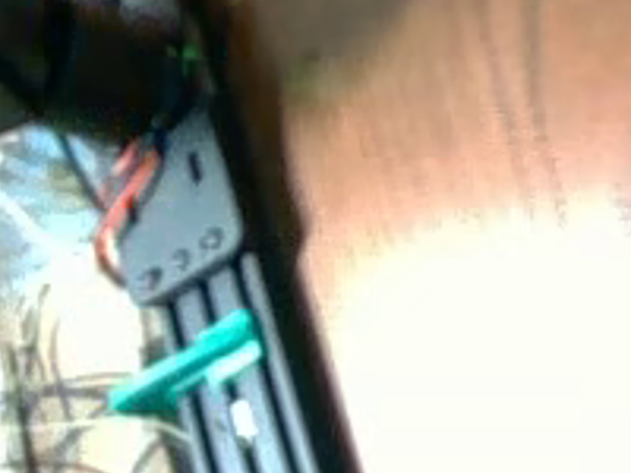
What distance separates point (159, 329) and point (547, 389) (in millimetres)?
192

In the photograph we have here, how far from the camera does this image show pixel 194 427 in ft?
1.50

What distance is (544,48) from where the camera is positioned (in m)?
0.40

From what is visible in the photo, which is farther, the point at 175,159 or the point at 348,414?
the point at 175,159

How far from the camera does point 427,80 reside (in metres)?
0.44

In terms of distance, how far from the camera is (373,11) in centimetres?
46.2

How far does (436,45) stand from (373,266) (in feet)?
0.32

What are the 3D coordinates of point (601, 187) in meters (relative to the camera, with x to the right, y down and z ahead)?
(0.108, -0.019, 0.378)

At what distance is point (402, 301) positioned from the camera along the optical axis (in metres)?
0.43

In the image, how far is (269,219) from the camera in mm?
479

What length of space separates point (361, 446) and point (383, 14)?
18.7 cm

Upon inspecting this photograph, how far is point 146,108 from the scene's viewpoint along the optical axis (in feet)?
1.57

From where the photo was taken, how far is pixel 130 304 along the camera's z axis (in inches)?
20.71

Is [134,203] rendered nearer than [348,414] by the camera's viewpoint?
No

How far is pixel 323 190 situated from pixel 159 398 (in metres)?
0.12

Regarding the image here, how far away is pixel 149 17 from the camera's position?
49.7cm

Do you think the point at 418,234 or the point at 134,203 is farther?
the point at 134,203

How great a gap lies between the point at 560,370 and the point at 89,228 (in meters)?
0.23

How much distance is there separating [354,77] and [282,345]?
122 mm

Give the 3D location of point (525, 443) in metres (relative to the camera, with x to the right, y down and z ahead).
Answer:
(0.079, 0.078, 0.381)

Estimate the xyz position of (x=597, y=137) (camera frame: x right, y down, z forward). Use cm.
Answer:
(10.8, -3.9, 38.2)
